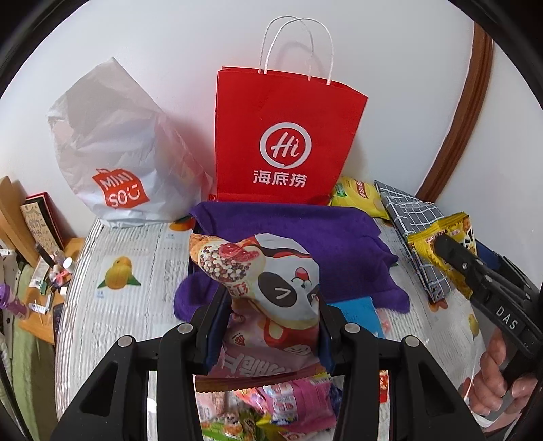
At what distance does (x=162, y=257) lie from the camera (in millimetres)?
324

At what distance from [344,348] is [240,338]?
0.044 m

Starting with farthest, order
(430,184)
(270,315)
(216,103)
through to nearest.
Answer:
(430,184)
(216,103)
(270,315)

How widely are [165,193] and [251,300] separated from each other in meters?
0.299

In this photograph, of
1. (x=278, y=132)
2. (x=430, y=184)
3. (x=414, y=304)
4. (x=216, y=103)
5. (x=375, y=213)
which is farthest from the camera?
(x=430, y=184)

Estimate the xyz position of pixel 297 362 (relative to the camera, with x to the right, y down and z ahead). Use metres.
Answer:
(0.014, 0.057, 0.081)

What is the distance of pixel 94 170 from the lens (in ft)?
0.755

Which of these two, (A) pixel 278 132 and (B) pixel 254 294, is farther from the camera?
(A) pixel 278 132

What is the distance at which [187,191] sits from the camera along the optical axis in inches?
13.70

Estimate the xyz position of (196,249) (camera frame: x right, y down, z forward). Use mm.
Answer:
(-34, 7, 94)

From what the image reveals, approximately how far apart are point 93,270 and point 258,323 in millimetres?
370

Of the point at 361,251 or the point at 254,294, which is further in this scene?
the point at 361,251

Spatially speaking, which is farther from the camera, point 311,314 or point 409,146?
point 409,146

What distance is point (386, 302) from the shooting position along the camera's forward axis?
0.985ft

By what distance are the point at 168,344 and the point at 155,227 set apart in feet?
1.176

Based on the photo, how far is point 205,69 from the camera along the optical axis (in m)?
0.282

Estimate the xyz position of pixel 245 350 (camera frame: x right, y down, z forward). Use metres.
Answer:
(-0.010, 0.050, 0.081)

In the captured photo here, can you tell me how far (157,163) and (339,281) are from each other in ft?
1.145

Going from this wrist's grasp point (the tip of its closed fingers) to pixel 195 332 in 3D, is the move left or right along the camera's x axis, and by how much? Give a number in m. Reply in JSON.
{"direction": "left", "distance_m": 0.028}

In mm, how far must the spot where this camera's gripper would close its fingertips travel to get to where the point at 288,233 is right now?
271

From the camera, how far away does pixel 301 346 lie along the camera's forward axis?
0.077 m

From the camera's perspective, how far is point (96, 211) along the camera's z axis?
0.297m

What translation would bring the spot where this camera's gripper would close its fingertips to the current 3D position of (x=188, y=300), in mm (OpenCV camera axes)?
(-102, 49, 118)

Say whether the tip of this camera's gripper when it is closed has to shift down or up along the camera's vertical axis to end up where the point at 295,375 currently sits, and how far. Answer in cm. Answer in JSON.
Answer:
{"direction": "down", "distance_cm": 3.5}

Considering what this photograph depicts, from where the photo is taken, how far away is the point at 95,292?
0.253m

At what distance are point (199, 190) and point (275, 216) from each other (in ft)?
0.516

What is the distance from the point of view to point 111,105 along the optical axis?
163 millimetres
